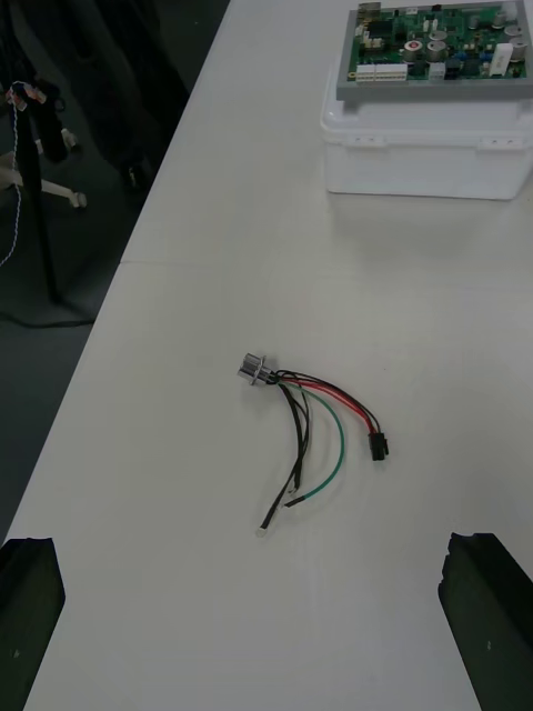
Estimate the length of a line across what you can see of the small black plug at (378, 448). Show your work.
Physical span ≈ 2.7 cm
Opposite edges: (376, 432), (381, 460)
Span in pixels = √((381 − 376)² + (460 − 432)²) = 28 px
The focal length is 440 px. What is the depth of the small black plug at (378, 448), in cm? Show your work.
Depth = focal length × physical span / span in pixels = 440 × 2.7 / 28 = 42.4 cm
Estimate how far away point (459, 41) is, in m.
0.46
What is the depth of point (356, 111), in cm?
48.0
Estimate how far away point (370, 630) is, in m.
0.36
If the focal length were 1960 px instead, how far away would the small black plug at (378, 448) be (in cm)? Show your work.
Depth = focal length × physical span / span in pixels = 1960 × 2.7 / 28 = 189.0 cm
